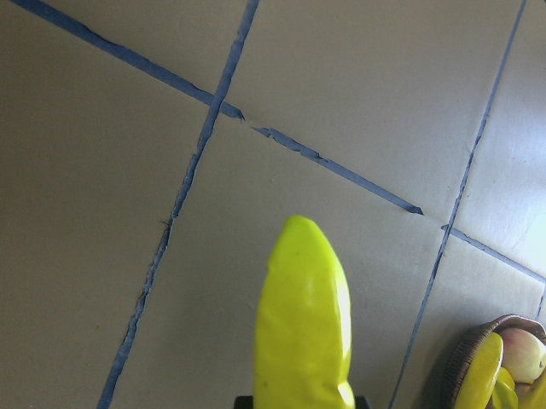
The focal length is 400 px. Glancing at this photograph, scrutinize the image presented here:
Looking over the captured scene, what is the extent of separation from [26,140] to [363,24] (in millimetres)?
340

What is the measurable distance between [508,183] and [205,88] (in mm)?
545

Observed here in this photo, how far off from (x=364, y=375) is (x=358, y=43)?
0.401 m

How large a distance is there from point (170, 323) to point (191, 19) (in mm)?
255

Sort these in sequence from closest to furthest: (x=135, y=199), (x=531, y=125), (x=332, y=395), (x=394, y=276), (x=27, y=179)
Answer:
(x=332, y=395) < (x=27, y=179) < (x=135, y=199) < (x=394, y=276) < (x=531, y=125)

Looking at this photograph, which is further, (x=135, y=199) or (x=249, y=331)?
(x=249, y=331)

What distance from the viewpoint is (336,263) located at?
5.44 inches

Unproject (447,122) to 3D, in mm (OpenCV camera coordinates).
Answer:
(232, -113, 529)

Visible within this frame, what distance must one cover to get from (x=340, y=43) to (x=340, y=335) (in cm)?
35.1

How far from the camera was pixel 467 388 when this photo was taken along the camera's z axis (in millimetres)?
556

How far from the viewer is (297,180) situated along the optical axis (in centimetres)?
40.2

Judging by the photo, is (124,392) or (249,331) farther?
(249,331)

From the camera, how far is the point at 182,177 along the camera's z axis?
1.094 ft

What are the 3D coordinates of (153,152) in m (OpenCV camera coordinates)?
(-0.096, -0.044, 0.317)

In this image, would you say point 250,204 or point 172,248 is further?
point 250,204

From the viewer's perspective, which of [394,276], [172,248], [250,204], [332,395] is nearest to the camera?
[332,395]

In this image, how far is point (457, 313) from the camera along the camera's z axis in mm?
616

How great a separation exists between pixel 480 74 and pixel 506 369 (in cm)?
46.2

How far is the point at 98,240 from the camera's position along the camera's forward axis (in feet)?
0.995

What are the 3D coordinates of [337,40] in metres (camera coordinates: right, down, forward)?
(0.065, -0.170, 0.405)

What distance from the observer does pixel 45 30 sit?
10.41 inches

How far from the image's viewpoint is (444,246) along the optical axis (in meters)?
0.568

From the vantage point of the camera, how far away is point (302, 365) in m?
0.127
